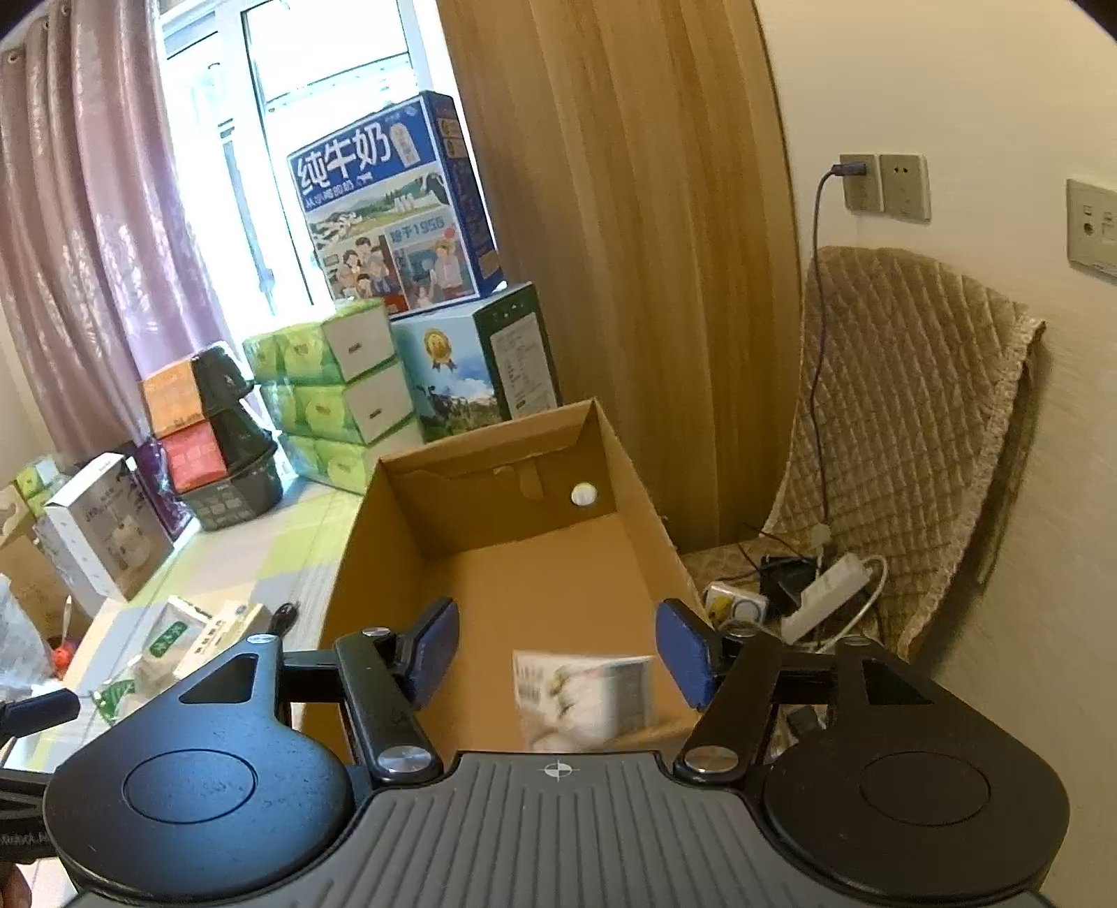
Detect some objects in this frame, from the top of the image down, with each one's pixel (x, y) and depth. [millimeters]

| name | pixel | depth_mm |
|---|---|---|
| blue milk carton box | [391, 204] | 566 |
| green tissue pack | [337, 349] | 560 |
| blue milk carton box | [468, 365] | 620 |
| beige quilted chair cover | [923, 365] | 511 |
| green tissue pack | [361, 411] | 604 |
| green tissue pack | [348, 466] | 664 |
| black plastic basket | [248, 493] | 692 |
| brown cardboard box | [544, 533] | 540 |
| white power strip | [849, 575] | 648 |
| black power adapter | [782, 580] | 772 |

